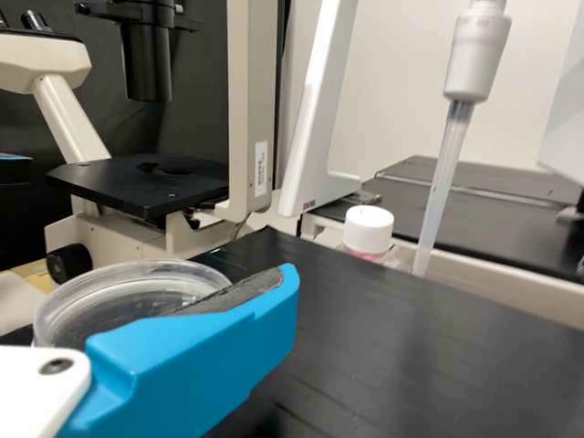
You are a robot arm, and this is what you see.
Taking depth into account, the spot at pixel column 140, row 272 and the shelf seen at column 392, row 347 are 6 inches apart.
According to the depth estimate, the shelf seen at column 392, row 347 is 9 inches from the camera.
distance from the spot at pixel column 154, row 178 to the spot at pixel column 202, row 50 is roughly 30 inches
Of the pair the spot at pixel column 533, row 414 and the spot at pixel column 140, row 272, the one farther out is the spot at pixel column 140, row 272.
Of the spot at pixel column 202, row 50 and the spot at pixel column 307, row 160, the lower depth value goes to the spot at pixel column 307, row 160.
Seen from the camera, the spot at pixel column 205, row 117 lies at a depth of 46 inches.
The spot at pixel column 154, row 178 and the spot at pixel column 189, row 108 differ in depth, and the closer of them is the spot at pixel column 154, row 178.
